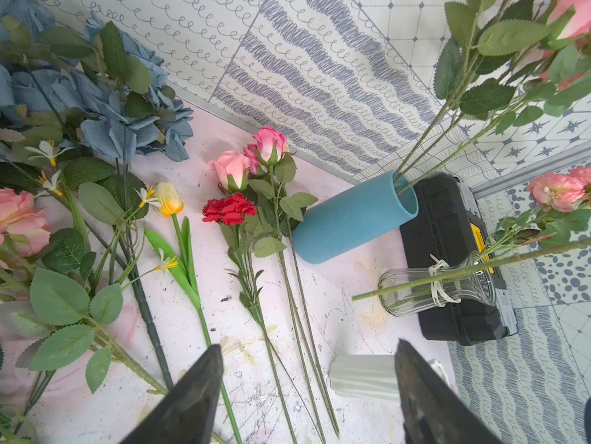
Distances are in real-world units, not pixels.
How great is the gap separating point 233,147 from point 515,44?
0.39 meters

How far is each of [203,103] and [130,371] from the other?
1.299 feet

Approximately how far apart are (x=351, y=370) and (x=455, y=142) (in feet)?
1.77

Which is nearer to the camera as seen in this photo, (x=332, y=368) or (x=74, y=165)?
(x=74, y=165)

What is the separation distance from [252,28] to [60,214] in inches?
12.81

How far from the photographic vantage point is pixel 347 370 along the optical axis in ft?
1.33

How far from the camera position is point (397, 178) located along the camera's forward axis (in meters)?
0.36

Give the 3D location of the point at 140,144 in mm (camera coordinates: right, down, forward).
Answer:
(-188, -89, 314)

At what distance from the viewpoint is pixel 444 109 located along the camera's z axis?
267mm

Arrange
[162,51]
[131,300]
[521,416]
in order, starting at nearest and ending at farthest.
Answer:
[131,300] → [162,51] → [521,416]

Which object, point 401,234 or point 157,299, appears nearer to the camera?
point 157,299

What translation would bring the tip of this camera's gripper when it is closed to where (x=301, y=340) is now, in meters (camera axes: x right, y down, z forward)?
(0.006, 0.137, 0.323)

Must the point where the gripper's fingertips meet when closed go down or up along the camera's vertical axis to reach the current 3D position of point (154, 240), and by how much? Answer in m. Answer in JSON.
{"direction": "up", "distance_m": 0.028}

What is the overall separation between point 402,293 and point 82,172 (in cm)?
57.0

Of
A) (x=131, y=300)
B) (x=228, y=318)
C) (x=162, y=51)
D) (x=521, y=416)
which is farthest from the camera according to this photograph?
(x=521, y=416)

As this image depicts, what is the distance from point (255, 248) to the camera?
1.266 feet

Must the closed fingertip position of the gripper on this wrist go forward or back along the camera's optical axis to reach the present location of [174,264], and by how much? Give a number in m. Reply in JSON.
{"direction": "forward", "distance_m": 0.210}

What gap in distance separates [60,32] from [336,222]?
0.36m

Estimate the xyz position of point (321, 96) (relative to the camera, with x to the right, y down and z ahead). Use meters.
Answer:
(0.050, -0.221, 0.462)

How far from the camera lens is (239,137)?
1.536 feet

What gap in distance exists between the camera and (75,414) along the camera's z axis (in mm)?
246

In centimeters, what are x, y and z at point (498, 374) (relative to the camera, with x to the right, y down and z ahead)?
(56.5, 39.4, 66.4)

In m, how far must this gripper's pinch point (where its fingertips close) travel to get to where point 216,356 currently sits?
0.03

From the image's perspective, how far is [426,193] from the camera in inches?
27.49

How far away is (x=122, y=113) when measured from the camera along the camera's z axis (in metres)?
0.29

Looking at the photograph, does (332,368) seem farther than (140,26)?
Yes

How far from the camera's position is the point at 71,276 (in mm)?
255
